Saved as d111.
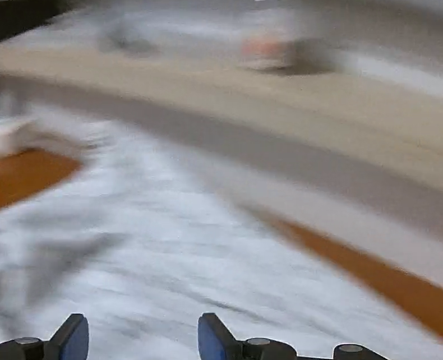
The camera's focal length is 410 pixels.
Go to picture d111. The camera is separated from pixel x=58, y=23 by 466 mm.
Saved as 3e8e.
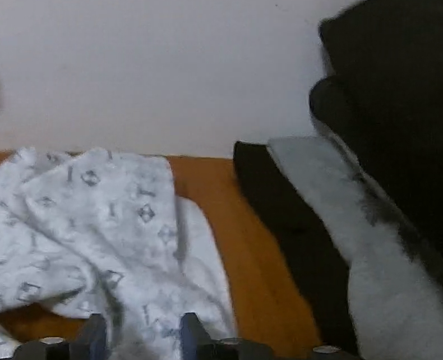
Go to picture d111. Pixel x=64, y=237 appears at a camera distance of 286 mm.
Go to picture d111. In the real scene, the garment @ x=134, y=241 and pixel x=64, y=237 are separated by 51 mm, point to point.
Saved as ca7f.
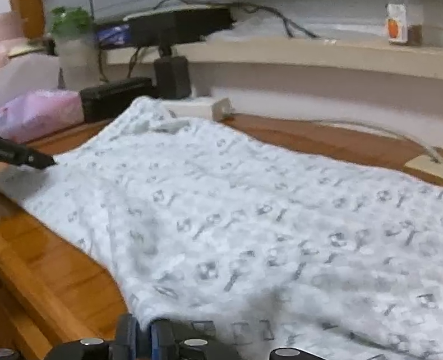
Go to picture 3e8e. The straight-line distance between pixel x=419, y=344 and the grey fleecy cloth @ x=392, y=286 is 38 mm.
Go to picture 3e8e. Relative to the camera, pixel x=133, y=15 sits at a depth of 295 mm.
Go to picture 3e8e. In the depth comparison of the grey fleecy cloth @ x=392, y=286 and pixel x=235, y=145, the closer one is the grey fleecy cloth @ x=392, y=286.
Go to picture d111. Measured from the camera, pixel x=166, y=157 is 392 mm away.
